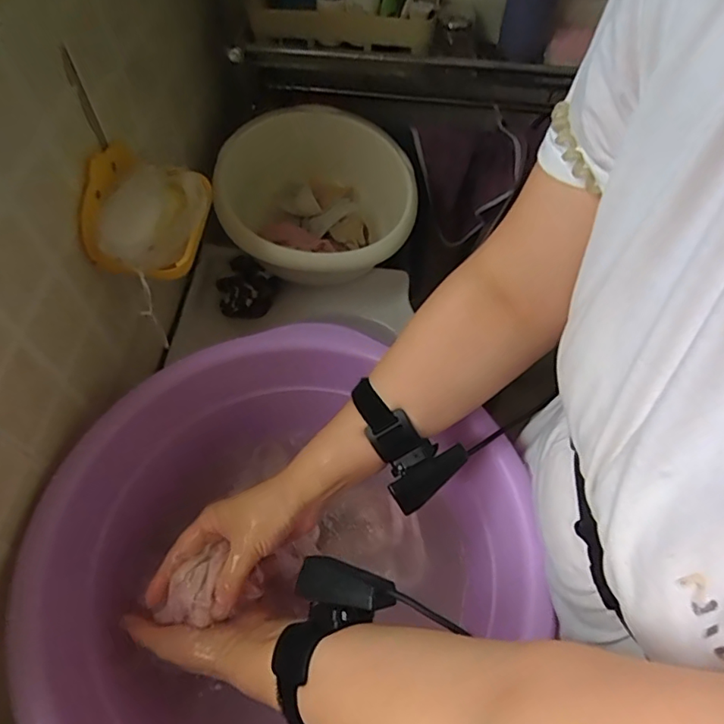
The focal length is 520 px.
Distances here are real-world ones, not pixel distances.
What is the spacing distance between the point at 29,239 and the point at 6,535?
0.789ft

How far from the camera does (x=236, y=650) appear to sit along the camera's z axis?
1.279 feet

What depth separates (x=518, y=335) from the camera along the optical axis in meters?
0.39

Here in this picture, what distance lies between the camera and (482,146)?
828mm

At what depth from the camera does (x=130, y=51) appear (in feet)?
1.91

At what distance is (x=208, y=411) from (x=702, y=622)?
0.45m

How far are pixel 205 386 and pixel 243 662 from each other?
0.846 ft

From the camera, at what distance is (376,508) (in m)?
0.54

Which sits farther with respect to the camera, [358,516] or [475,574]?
[358,516]

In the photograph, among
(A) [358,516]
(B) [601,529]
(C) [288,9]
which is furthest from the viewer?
(C) [288,9]

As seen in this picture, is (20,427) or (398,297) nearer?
(20,427)

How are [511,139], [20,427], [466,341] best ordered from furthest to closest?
1. [511,139]
2. [20,427]
3. [466,341]

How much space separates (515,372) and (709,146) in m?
0.22

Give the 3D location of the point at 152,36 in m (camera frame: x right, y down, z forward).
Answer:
(-0.242, -0.375, 0.616)

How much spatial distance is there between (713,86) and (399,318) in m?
0.58

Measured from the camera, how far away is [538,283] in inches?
14.39

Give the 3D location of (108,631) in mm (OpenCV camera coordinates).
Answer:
(-229, 244, 460)

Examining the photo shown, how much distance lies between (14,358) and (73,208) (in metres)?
0.15

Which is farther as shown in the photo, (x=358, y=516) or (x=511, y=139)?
(x=511, y=139)

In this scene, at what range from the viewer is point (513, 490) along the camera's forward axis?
0.45 meters

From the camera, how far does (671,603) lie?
9.08 inches

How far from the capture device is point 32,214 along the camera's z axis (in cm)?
42.7

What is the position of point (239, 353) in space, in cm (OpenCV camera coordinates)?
(-12.4, -0.8, 52.5)
